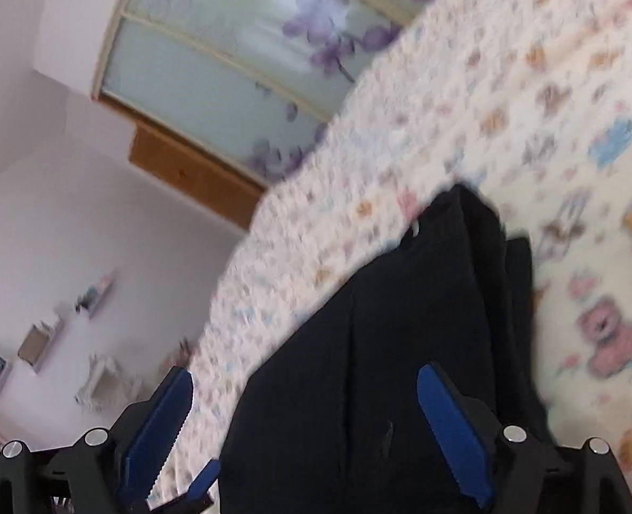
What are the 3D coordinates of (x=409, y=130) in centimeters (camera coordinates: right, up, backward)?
(14.0, 19.2, -46.1)

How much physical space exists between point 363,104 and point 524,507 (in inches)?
40.03

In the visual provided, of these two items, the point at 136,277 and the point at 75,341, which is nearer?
the point at 75,341

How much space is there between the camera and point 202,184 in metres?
3.288

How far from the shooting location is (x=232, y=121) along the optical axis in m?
2.218

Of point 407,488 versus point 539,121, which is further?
point 539,121

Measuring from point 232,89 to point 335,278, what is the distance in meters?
2.089

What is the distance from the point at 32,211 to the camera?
7.232ft

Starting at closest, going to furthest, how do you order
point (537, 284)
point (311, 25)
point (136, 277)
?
point (537, 284), point (311, 25), point (136, 277)

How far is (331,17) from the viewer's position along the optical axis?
1.608m

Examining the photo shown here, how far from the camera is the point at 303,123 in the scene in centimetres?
215.8

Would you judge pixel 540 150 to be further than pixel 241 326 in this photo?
No

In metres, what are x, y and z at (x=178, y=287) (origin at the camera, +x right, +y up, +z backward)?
(-1.242, -0.265, -2.802)

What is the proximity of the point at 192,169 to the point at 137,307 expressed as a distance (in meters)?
1.530

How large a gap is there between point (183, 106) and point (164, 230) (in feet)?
4.456

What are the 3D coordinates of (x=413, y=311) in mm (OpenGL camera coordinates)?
(57, -31, -186)

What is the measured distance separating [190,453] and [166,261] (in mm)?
2606

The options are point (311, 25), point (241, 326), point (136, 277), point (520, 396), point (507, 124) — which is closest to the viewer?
point (520, 396)

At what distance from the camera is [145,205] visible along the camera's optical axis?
3087 mm

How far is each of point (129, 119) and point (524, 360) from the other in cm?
285.0

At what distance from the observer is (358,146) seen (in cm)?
74.0

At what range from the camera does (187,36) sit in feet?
5.785

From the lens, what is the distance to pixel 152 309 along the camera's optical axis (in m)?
2.522
